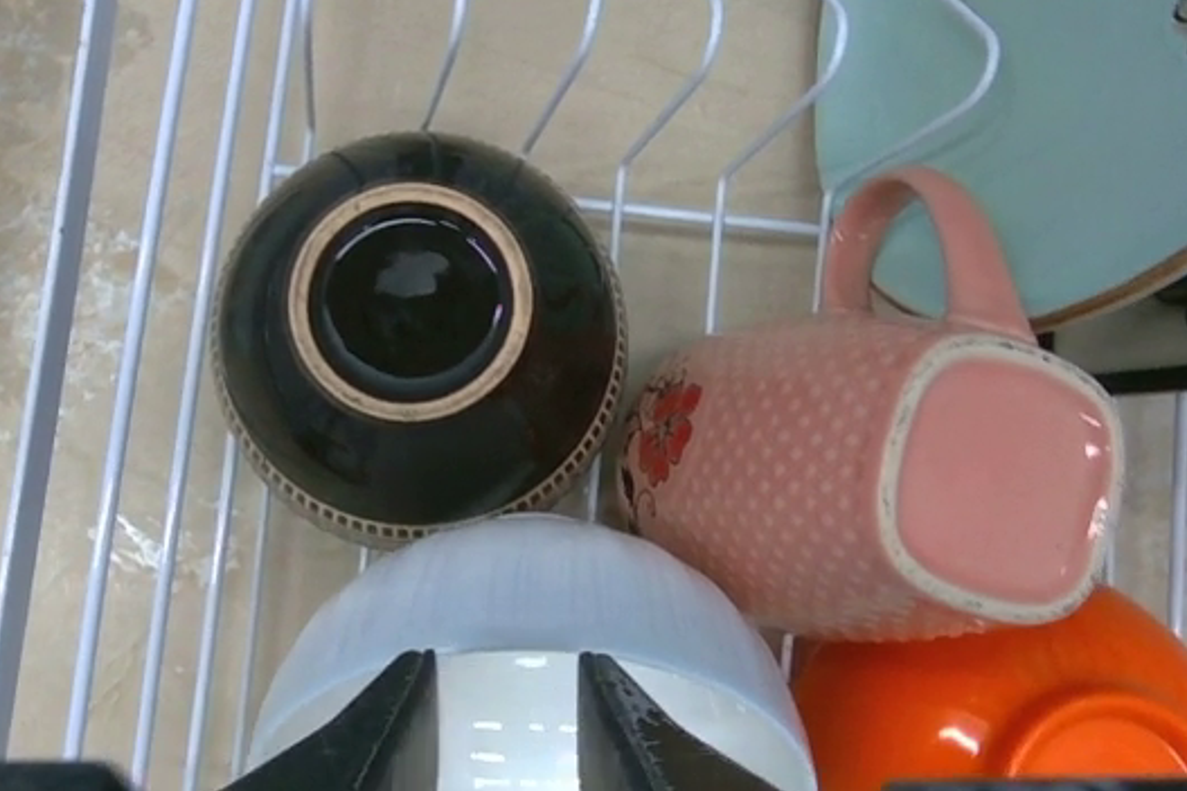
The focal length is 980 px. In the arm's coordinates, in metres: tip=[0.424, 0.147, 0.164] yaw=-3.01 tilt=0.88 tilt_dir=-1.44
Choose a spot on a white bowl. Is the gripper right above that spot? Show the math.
White bowl: at (525, 591)
Going straight down, the gripper lands at: (503, 653)
Gap right in the picture: about 0.004 m
Gap up in the picture: about 0.010 m
Picture right, in the arm's axes = (cos(yaw), sin(yaw)) = (cos(-3.01), sin(-3.01)) = (-0.991, -0.131)
Picture up, in the arm's axes = (-sin(yaw), cos(yaw)) = (0.131, -0.991)
Move = gap right * picture right + gap up * picture up = 0.004 * (-0.991, -0.131) + 0.010 * (0.131, -0.991) = (-0.003, -0.010) m
Goal = tip + move = (0.424, 0.147) + (-0.003, -0.010) = (0.421, 0.137) m
Length of the move = sqrt((-0.003)^2 + (-0.010)^2) = 0.010 m
Lined up (within 0.02 m)? 0.010 < 0.02, so yes
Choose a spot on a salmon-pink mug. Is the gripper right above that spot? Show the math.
Salmon-pink mug: at (870, 458)
Going straight down, the gripper lands at: (503, 653)
Gap right in the picture: about 0.065 m
Gap up in the picture: about 0.033 m
Picture right, in the arm's axes = (cos(yaw), sin(yaw)) = (cos(-3.01), sin(-3.01)) = (-0.991, -0.131)
Picture up, in the arm's axes = (-sin(yaw), cos(yaw)) = (0.131, -0.991)
Move = gap right * picture right + gap up * picture up = 0.065 * (-0.991, -0.131) + 0.033 * (0.131, -0.991) = (-0.060, -0.041) m
Goal = tip + move = (0.424, 0.147) + (-0.060, -0.041) = (0.364, 0.106) m
Length of the move = sqrt((-0.060)^2 + (-0.041)^2) = 0.073 m
Lined up (within 0.02 m)? 0.073 >= 0.02, so no
